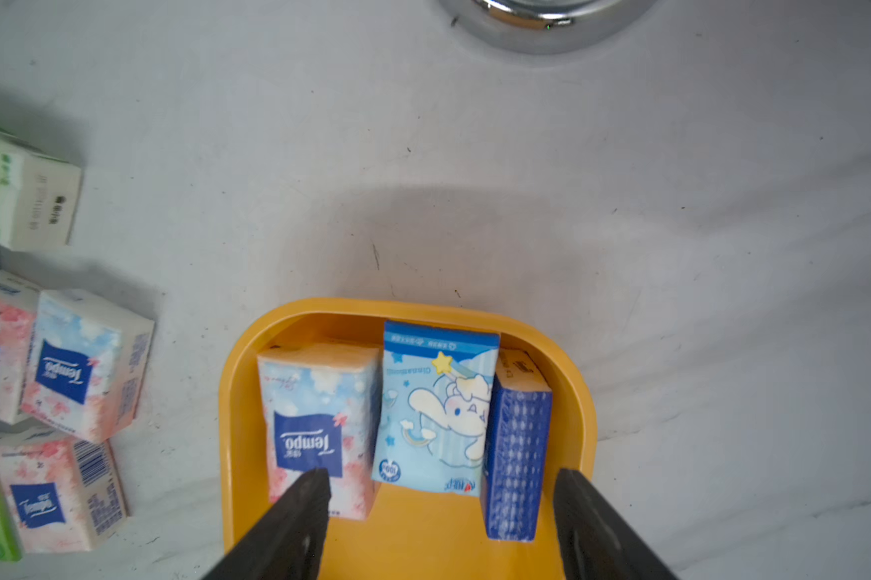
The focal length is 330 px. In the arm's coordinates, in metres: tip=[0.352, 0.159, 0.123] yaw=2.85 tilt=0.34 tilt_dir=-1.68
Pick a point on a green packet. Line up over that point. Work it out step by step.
Green packet: pixel (48, 187)
Where the gripper would land: (452, 405)
Gap right in the image ≈ -0.230 m
Gap up in the image ≈ 0.094 m
Image right, in the arm's axes = (cos(yaw), sin(yaw)) = (cos(2.85), sin(2.85)) = (-0.958, 0.287)
Image up, in the arm's axes = (-sin(yaw), cos(yaw)) = (-0.287, -0.958)
Move = gap right × image right + gap up × image up = -0.230 × (-0.958, 0.287) + 0.094 × (-0.287, -0.958) = (0.193, -0.156) m
Goal = tip + move = (0.352, 0.159) + (0.193, -0.156) = (0.545, 0.003) m
Length of the move = √(0.193² + (-0.156)²) = 0.248 m
Lined up before the move (within 0.02 m)? 0.248 ≥ 0.02, so no
